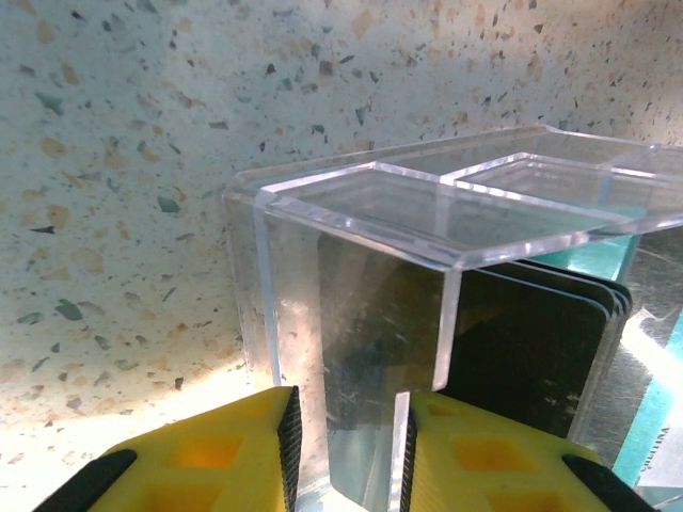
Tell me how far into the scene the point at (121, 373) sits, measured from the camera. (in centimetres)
8.6 cm
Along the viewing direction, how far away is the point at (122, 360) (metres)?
0.085 m
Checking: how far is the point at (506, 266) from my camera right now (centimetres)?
6.8 cm
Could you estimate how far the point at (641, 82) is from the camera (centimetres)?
13.8 cm
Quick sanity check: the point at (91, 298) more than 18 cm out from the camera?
no
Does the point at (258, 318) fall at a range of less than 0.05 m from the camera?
no
